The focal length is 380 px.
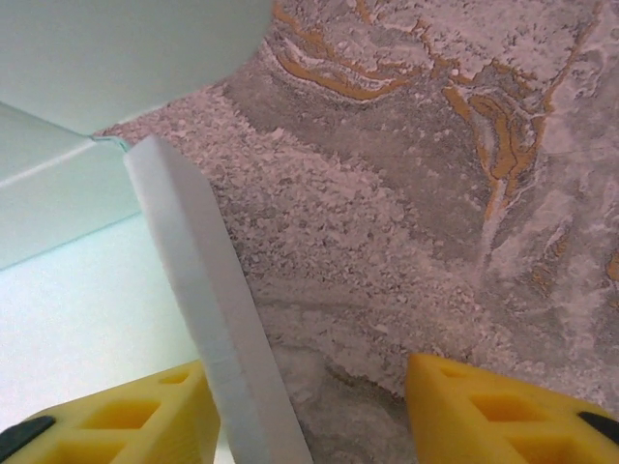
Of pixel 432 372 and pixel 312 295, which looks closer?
pixel 432 372

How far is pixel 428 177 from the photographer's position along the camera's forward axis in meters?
0.097

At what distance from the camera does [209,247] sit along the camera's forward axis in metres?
0.070

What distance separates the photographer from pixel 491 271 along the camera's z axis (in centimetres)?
9.5

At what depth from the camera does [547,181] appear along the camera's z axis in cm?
9.3

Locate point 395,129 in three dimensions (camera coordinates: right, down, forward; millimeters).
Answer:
(22, -27, 98)

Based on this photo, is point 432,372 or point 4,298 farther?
point 4,298

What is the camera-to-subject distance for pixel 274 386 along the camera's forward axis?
3.30 inches

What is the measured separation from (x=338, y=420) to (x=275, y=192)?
63mm

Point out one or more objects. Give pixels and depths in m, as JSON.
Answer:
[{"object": "wall", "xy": [198, 280], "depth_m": 0.061}]

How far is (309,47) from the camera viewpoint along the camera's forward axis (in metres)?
0.101

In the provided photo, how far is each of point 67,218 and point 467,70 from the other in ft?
0.350

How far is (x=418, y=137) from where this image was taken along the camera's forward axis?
0.097 m

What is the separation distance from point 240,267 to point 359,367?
0.041 meters

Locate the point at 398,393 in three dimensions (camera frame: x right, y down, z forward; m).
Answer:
(0.023, 0.042, 0.097)

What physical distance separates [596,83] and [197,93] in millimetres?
102

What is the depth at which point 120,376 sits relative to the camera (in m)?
0.102

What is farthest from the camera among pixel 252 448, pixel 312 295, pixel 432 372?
pixel 312 295
